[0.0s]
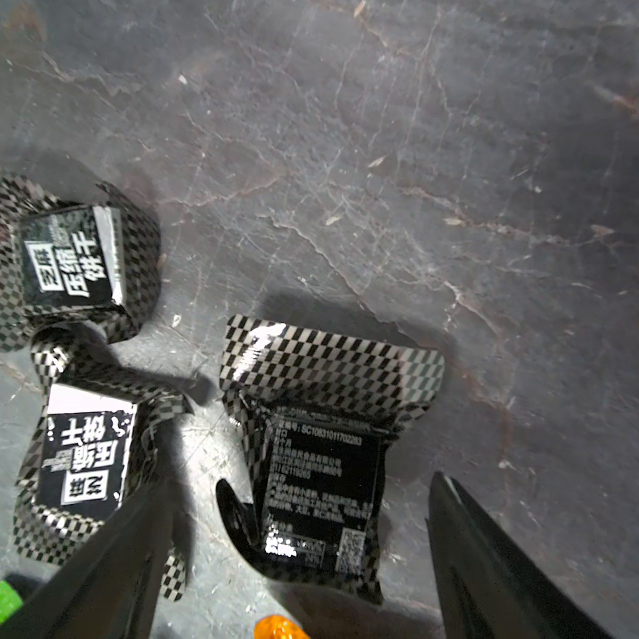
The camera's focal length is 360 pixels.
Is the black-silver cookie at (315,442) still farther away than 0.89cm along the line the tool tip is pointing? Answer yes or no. Yes
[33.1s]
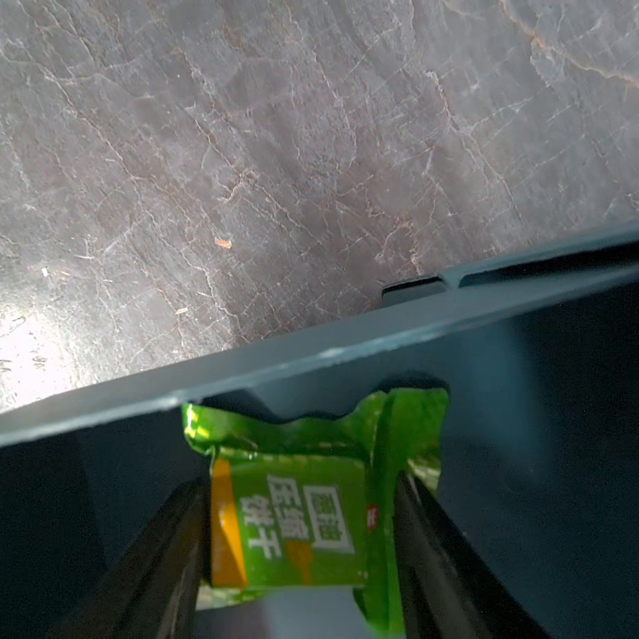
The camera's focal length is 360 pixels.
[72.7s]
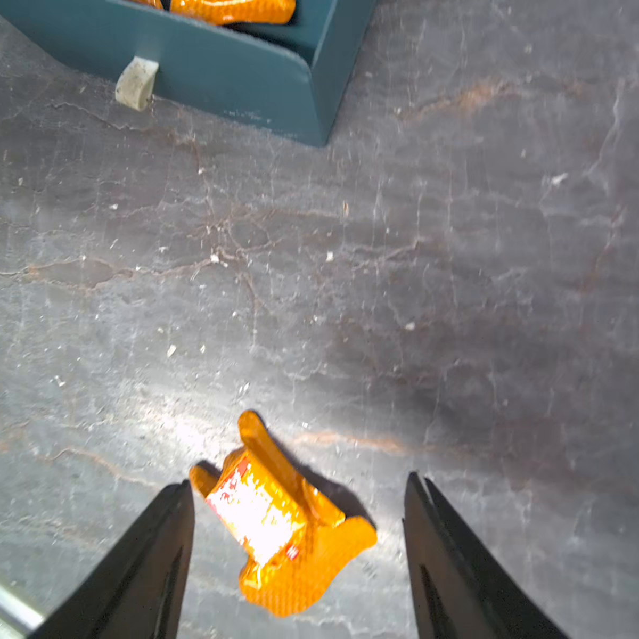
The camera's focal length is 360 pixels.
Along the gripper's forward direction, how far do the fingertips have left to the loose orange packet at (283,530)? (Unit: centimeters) 4.6cm
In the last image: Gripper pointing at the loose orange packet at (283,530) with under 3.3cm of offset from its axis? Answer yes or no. No
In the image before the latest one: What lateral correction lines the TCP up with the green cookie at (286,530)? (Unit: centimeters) 0.2cm left
